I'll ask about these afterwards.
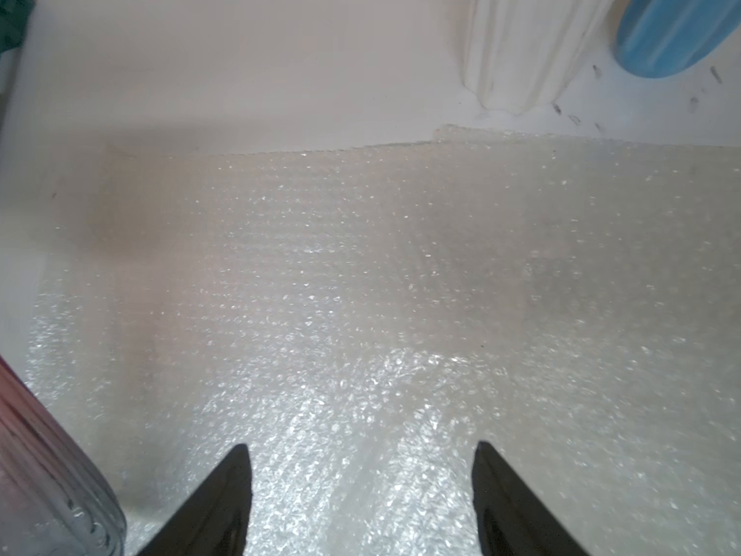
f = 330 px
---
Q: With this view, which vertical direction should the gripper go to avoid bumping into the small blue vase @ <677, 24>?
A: down
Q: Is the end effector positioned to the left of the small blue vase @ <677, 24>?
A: yes
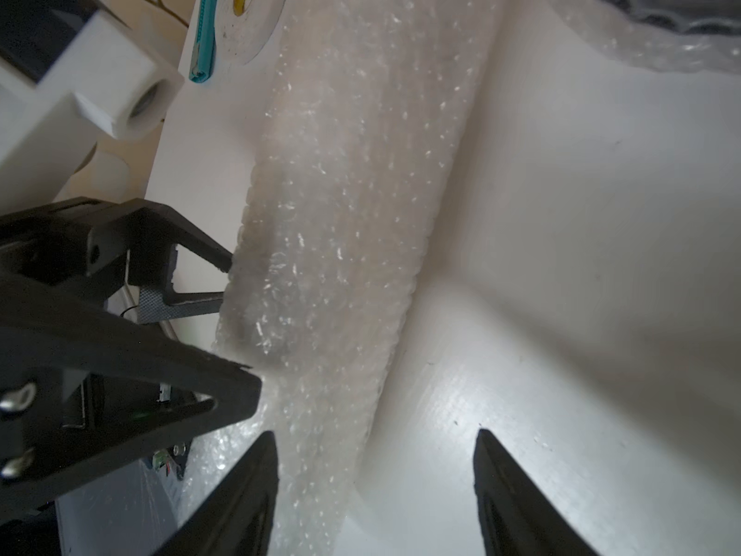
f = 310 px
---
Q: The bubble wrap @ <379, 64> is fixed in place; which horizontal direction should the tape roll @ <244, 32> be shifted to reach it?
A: right
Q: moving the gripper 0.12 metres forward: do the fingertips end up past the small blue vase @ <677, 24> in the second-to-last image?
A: no
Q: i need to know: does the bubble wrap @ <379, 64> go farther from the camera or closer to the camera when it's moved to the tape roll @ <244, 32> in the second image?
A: farther
